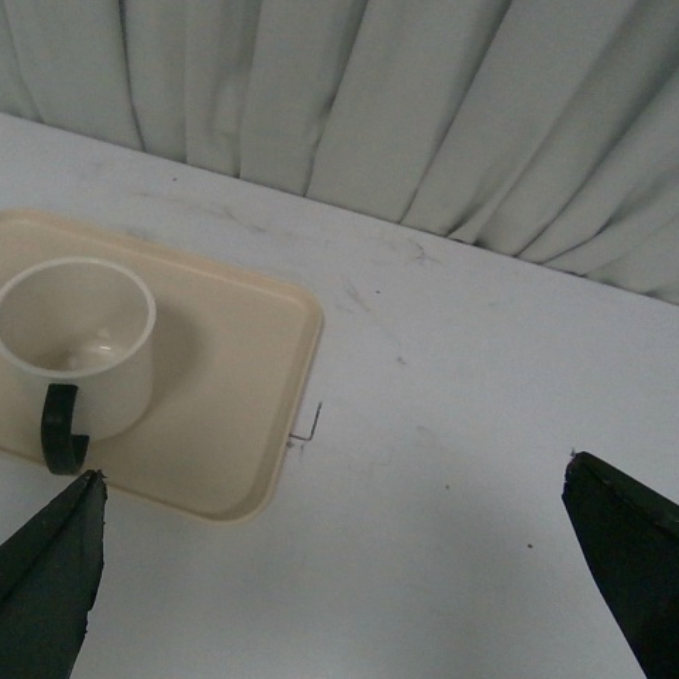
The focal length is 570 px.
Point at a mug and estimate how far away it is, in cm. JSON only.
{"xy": [72, 321], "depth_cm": 40.0}
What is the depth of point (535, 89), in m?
0.414
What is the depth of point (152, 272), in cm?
48.4
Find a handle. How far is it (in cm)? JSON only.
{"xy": [62, 446], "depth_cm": 29.9}
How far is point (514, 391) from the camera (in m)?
0.462
